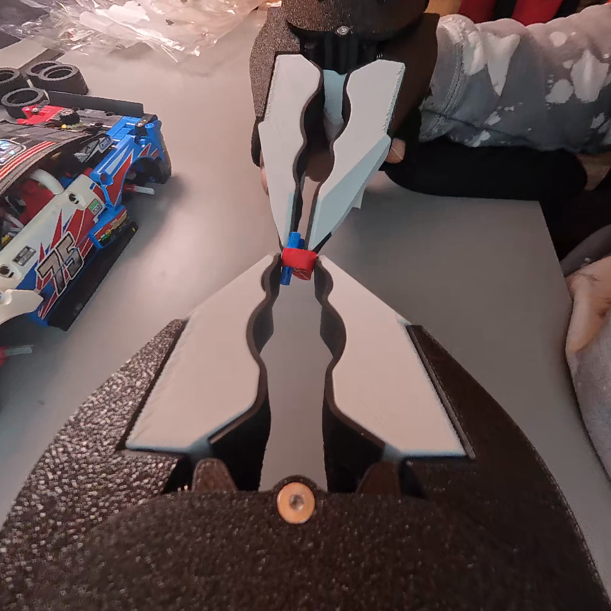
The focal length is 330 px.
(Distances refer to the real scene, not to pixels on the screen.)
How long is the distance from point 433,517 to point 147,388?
62 millimetres

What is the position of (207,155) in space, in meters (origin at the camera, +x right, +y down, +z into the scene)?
(-0.096, -0.149, 0.313)

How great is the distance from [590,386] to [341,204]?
0.167 metres

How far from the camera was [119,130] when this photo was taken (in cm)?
25.0

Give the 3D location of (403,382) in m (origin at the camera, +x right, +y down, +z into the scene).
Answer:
(0.023, 0.018, 0.079)

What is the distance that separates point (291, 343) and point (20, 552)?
16.6 cm

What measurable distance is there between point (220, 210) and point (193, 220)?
0.081ft

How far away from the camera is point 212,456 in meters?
0.066

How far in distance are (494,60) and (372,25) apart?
0.148 metres

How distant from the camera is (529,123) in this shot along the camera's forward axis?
0.869 feet

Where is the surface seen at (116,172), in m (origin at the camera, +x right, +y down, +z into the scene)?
(-0.139, -0.098, 0.231)

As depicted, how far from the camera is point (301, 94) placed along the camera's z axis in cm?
15.5

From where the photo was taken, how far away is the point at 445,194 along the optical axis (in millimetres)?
286

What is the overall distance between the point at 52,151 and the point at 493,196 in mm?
337

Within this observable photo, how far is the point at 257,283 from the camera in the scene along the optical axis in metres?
0.112

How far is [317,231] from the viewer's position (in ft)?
0.476

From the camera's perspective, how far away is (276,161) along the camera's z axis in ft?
0.491

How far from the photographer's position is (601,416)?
0.176m
